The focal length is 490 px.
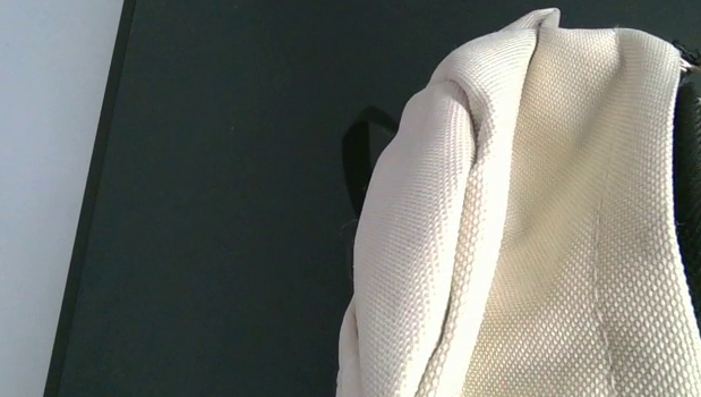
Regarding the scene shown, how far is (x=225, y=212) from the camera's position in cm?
53.4

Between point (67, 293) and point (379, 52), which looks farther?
point (67, 293)

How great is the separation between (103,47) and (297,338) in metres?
0.458

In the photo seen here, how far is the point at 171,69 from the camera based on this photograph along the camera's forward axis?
1.984ft

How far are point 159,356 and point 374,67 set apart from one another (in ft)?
1.224

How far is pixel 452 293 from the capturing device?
9.7 cm

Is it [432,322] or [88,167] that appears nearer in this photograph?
[432,322]

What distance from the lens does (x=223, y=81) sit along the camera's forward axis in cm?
57.3

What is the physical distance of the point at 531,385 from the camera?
9.5 centimetres

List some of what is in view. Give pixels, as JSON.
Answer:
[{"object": "cloth", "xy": [561, 260]}]

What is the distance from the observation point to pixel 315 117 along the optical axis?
51.8 centimetres

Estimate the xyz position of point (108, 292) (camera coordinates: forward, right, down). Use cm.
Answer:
(56.9, -26.9, 10.4)

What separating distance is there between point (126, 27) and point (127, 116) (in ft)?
0.417

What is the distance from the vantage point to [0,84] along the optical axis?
0.540 meters

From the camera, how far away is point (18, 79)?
558 mm

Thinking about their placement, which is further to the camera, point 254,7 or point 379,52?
point 254,7

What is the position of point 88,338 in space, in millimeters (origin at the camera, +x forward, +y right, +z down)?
(565, -288, 155)

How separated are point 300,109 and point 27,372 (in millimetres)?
424
